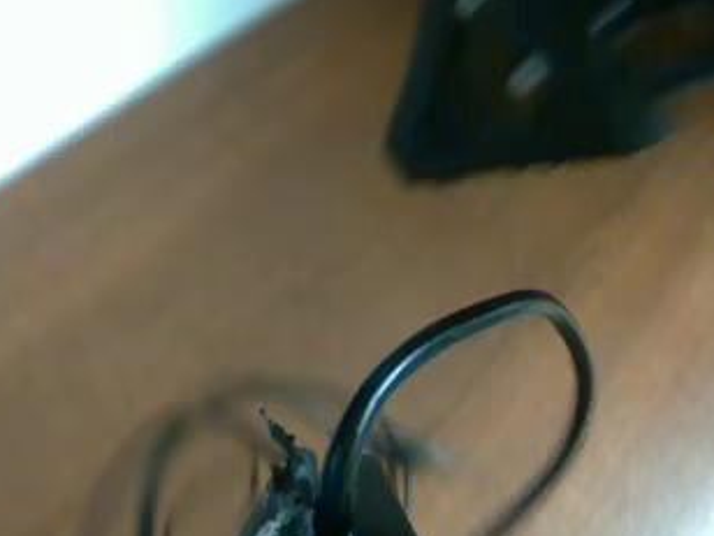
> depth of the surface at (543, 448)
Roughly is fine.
Approximately 0.52 meters
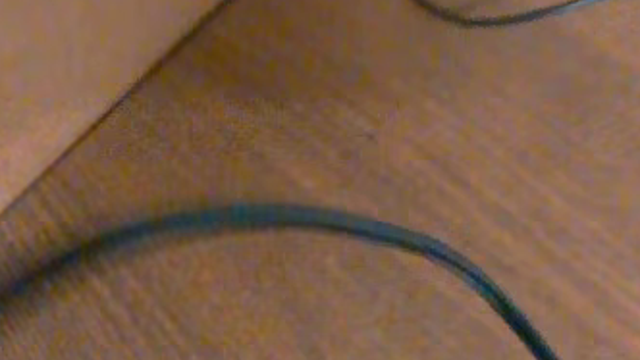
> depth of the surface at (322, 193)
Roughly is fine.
Approximately 0.25 meters
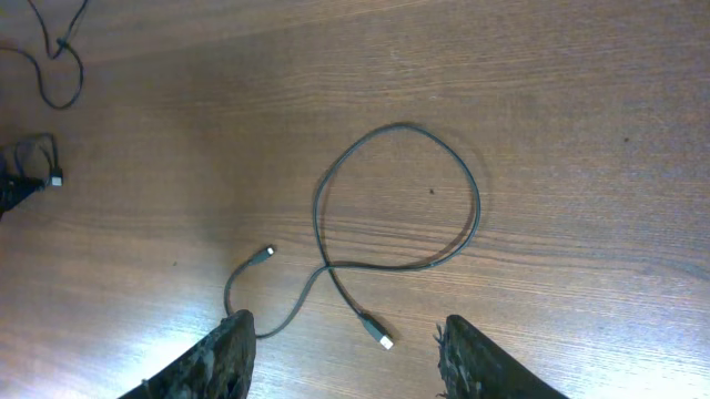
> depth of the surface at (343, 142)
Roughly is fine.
Approximately 0.42 meters
